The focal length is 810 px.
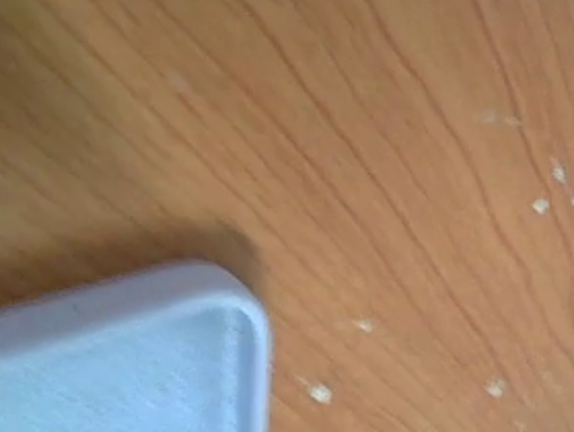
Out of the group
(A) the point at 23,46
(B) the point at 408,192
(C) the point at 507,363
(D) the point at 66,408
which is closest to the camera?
(A) the point at 23,46

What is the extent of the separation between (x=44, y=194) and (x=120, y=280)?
0.067 feet

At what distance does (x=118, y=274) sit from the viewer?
5.41 inches

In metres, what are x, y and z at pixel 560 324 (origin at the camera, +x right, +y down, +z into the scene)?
(0.080, 0.032, 0.228)

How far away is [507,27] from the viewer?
159 mm

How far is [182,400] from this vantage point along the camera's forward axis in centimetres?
15.5

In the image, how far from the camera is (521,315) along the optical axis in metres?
0.213

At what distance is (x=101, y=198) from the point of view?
129 mm

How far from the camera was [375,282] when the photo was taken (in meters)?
0.173

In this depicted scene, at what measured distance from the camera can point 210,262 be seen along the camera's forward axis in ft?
0.480

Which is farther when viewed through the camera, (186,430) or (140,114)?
(186,430)

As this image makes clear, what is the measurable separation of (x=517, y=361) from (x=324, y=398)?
2.79 inches

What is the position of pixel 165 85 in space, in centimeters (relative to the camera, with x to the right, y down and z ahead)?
(-1.8, -2.0, 12.6)

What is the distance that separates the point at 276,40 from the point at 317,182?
3.0 centimetres

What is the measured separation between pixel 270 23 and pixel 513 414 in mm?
157

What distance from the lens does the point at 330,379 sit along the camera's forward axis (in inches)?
7.10

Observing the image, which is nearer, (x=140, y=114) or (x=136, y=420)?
(x=140, y=114)

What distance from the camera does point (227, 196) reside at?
0.465 ft

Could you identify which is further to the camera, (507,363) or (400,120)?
(507,363)

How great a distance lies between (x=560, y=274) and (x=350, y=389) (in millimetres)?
71

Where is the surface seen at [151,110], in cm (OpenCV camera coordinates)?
(-2.0, -1.6, 12.7)

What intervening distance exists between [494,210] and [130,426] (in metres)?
0.092

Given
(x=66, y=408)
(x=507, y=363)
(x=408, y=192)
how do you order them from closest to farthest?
(x=66, y=408) < (x=408, y=192) < (x=507, y=363)
